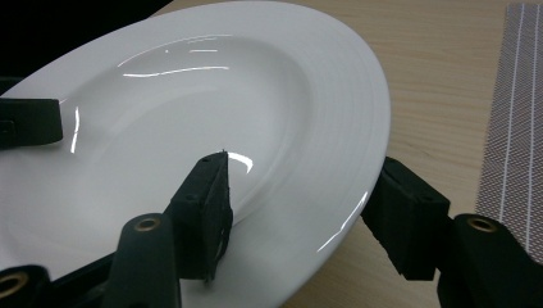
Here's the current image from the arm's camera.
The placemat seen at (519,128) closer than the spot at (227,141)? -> no
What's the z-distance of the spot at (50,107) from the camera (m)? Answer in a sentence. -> Seen from the camera, the spot at (50,107) lies at a depth of 0.131 m.
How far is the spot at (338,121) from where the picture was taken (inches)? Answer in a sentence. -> The spot at (338,121) sits 3.8 in from the camera.
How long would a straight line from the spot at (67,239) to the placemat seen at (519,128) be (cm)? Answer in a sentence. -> A string stretched from the spot at (67,239) to the placemat seen at (519,128) would measure 28.4 cm.
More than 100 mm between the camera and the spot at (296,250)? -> no
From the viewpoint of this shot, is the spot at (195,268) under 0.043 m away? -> no
